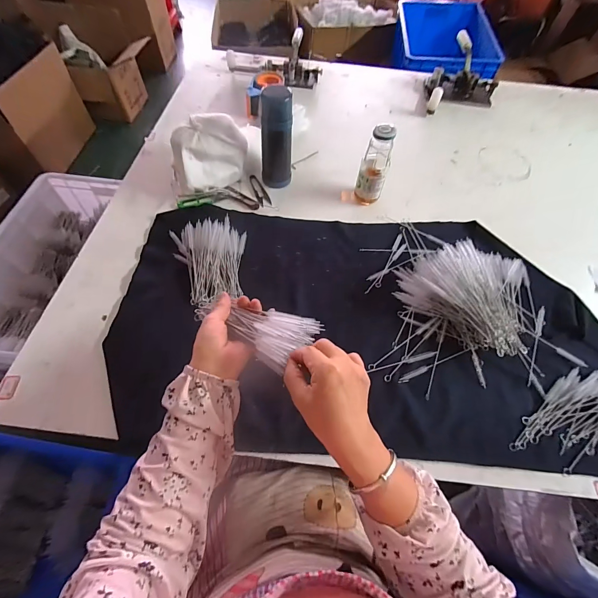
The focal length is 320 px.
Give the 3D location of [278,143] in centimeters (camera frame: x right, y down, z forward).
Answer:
(-4.3, -32.8, 66.7)

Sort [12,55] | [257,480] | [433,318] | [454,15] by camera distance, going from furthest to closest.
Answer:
[454,15]
[12,55]
[433,318]
[257,480]

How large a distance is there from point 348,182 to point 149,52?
2.079 m

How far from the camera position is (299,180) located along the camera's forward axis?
2.532 ft

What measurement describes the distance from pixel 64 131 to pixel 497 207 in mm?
1947

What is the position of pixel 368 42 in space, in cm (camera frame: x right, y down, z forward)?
(36.3, -135.3, 166.6)

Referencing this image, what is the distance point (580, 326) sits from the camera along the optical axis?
58.7 centimetres

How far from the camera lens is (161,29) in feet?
6.745

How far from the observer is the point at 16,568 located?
68.4cm

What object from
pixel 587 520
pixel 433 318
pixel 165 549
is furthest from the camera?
pixel 587 520

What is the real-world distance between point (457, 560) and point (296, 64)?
46.19 inches

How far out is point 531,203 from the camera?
77.3cm

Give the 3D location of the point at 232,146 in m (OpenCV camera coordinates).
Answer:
(-0.140, -0.323, 0.670)

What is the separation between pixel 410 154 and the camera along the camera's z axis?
811mm

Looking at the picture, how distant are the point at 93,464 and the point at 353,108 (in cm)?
116.1

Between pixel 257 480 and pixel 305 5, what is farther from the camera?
pixel 305 5

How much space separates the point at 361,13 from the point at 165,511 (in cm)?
223.8

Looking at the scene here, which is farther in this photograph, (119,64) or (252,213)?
(119,64)

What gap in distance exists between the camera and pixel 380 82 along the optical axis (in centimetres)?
100.9

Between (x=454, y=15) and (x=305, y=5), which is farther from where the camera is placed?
(x=305, y=5)

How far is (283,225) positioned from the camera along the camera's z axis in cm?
68.1

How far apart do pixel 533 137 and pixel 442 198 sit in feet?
1.434

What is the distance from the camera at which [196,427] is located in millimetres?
342
